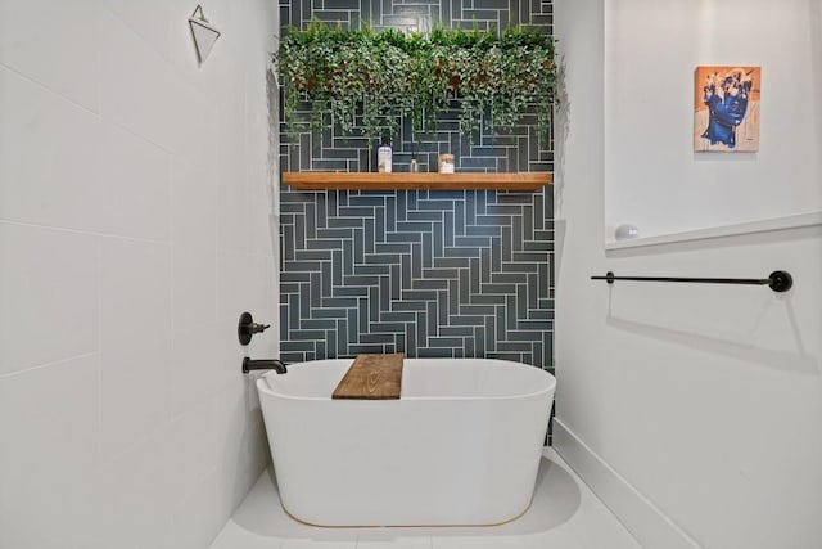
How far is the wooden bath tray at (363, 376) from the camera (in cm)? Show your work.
Endpoints: (332, 392), (401, 392)
Physical size ≈ 29.5 cm
Size in pixels = 401 − 332 = 69 px
Focal length ≈ 460 px
Distance from the camera = focal length × physical size ÷ size in pixels = 460 × 29.5 ÷ 69 = 196.7 cm
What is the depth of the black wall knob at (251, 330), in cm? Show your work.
Endpoints: (242, 345), (268, 324)
Physical size ≈ 14.5 cm
Size in pixels = √((268 − 242)² + (345 − 324)²) = 33 px
Distance from the camera = focal length × physical size ÷ size in pixels = 460 × 14.5 ÷ 33 = 202.1 cm
